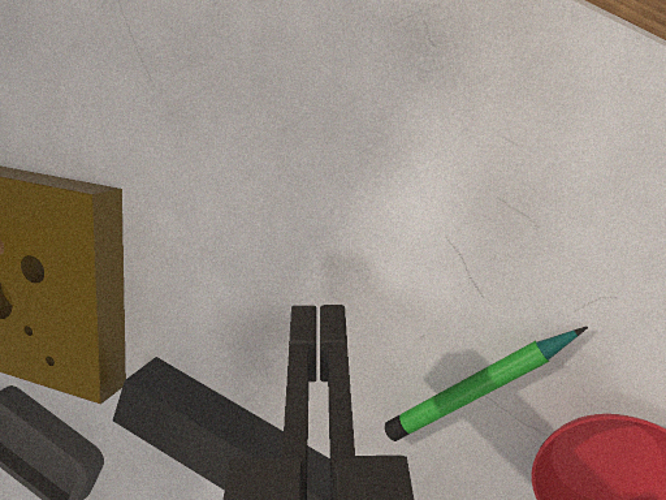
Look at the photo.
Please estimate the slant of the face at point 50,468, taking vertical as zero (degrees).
90
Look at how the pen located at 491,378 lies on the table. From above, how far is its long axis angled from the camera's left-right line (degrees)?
40
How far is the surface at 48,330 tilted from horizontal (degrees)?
0
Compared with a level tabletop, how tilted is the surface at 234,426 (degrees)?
90
